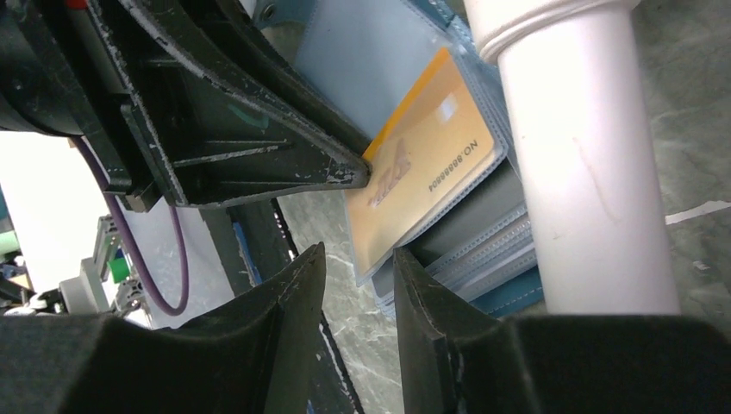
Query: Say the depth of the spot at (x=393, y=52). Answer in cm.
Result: 16.4 centimetres
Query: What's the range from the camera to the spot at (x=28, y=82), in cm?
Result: 13.9 centimetres
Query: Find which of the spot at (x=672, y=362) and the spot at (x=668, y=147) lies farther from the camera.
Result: The spot at (x=668, y=147)
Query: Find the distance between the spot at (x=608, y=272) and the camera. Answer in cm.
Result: 7.2 centimetres
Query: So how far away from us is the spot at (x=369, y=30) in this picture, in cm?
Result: 17.2 centimetres
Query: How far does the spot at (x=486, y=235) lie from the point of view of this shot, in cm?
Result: 12.8 centimetres
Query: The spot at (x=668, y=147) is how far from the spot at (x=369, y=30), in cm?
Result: 12.6 centimetres
